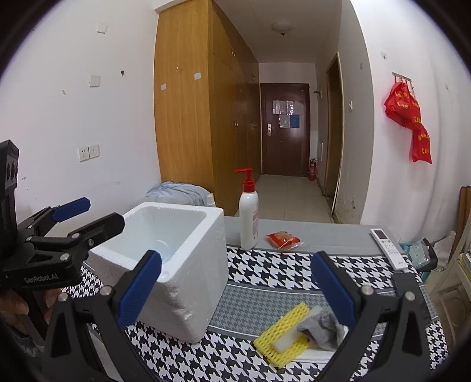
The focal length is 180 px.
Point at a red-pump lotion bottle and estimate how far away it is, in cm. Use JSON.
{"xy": [249, 217], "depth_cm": 40.6}
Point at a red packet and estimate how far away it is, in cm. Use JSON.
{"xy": [284, 239], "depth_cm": 43.1}
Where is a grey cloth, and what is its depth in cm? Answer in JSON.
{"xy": [324, 326], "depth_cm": 18.7}
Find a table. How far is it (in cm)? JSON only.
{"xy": [318, 232], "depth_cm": 48.7}
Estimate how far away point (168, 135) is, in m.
1.501
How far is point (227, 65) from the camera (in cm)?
151.7
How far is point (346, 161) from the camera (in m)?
1.606
